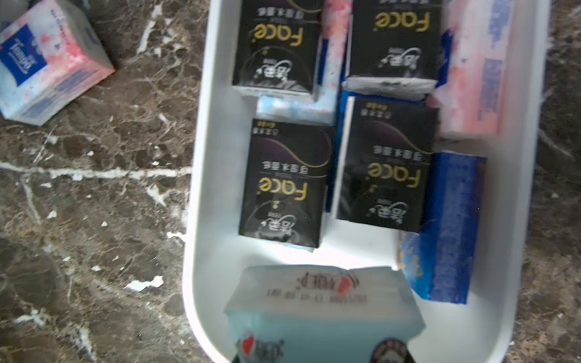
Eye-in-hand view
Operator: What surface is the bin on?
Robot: It is on a dark brown marbled surface with white veins.
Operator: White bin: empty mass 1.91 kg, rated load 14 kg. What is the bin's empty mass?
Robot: 1.91 kg
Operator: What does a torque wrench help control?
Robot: How tightly a fastener is turned
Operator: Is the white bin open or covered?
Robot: Open
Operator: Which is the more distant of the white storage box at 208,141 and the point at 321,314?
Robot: The white storage box.
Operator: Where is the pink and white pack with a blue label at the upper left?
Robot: It is on the marbled surface to the left of the white bin.
